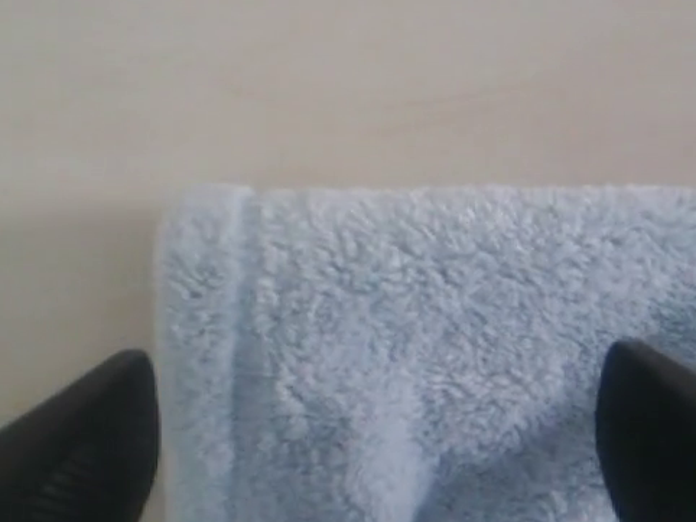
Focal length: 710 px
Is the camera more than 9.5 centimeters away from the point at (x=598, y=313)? Yes
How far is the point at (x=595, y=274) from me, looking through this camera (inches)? 6.6
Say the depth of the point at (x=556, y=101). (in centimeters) 17.0
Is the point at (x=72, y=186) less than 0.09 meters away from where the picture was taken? No
